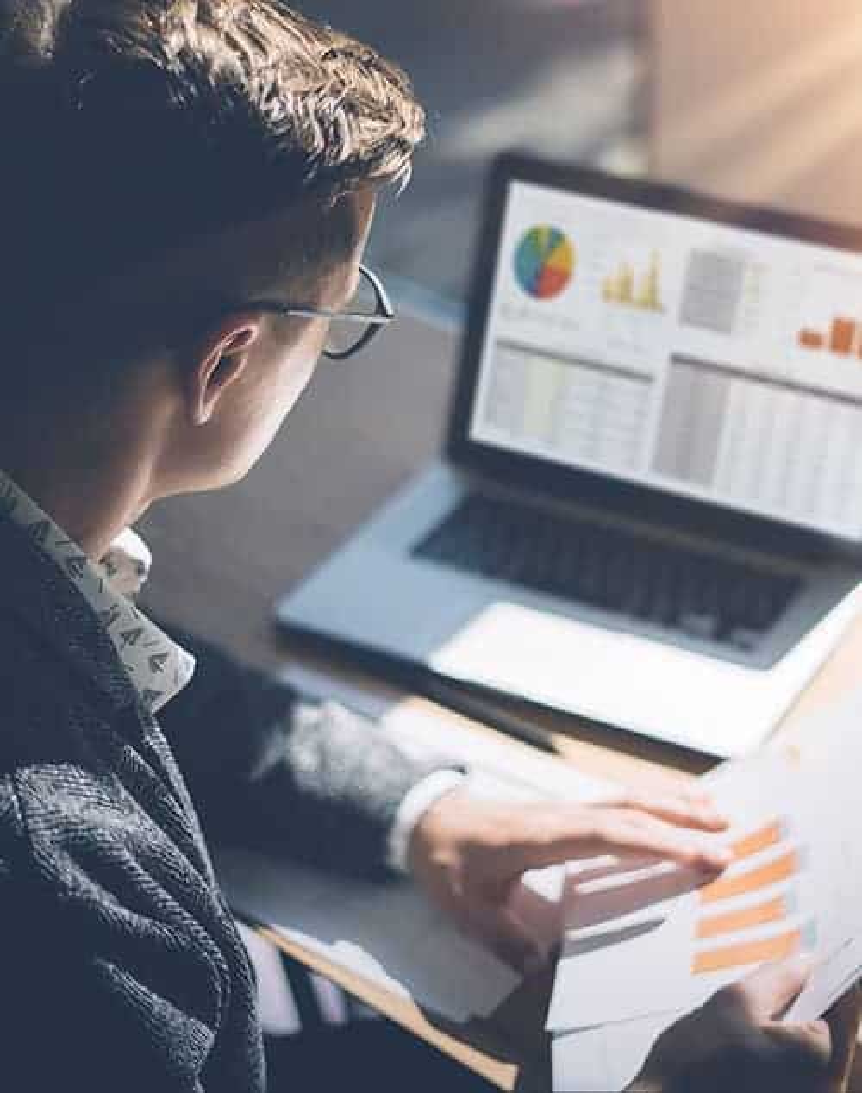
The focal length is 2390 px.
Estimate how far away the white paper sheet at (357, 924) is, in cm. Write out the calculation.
Opposite edges: (221, 850), (510, 995)
True size ≈ 20.2 cm
Apparent size = √((510 − 221)² + (995 − 850)²) = 323 px
Distance = focal length × true size / apparent size = 2390 × 20.2 / 323 = 149.5 cm
